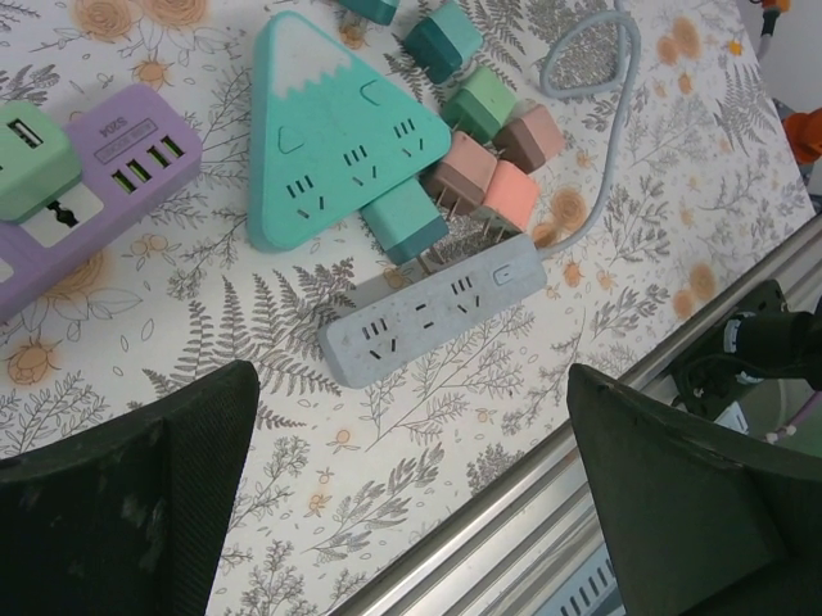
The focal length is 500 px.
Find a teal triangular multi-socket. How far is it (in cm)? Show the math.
Pixel: (341, 135)
Edge pixels: (249, 233), (371, 68)
Size in pixels = √((371 − 249)² + (233 − 68)²) = 205 px
Real size ≈ 12.8 cm
Distance from the camera = focal length × real size ÷ size in pixels = 500 × 12.8 ÷ 205 = 31.2 cm
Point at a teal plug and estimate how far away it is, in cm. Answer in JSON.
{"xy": [39, 157], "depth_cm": 20.1}
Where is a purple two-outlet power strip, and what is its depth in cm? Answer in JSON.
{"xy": [138, 150], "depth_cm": 25.9}
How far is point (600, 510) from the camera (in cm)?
12.2
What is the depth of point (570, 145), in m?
0.44
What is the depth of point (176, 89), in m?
0.30
